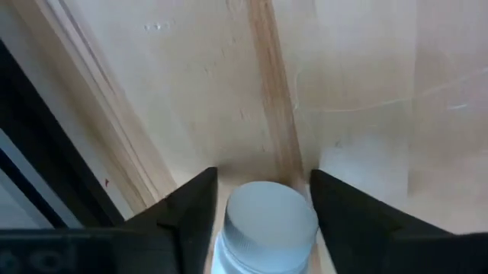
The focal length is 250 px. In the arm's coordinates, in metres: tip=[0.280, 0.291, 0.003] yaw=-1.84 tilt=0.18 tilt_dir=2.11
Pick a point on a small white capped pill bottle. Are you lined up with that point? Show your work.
Small white capped pill bottle: pixel (271, 227)
Where the gripper would land: (268, 181)
Offset right in the picture ≈ 0.002 m
Offset up in the picture ≈ 0.000 m
Picture right, in the arm's axes = (cos(yaw), sin(yaw)) = (cos(-1.84), sin(-1.84)) = (-0.266, -0.964)
Picture up, in the arm's axes = (-sin(yaw), cos(yaw)) = (0.964, -0.266)
Move = offset right * picture right + offset up * picture up = 0.002 * (-0.266, -0.964) + 0.000 * (0.964, -0.266) = (-0.001, -0.002) m
Goal = tip + move = (0.280, 0.291) + (-0.001, -0.002) = (0.279, 0.289) m
Distance to move = sqrt((-0.001)^2 + (-0.002)^2) = 0.002 m
Lined up (within 0.02 m)? 0.002 < 0.02, so yes
